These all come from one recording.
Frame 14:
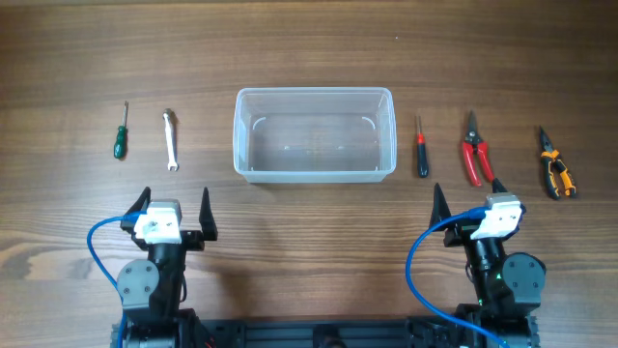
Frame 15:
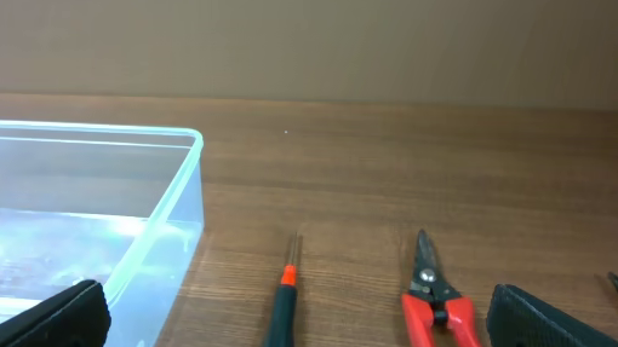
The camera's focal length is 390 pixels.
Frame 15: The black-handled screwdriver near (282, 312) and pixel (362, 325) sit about 2.4in from each other.
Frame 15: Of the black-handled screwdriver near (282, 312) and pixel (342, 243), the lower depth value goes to the black-handled screwdriver near (282, 312).
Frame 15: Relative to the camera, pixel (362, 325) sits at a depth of 11.5in.
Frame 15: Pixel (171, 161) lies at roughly 13.8in from the camera.
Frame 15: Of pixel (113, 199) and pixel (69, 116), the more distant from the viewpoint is pixel (69, 116).
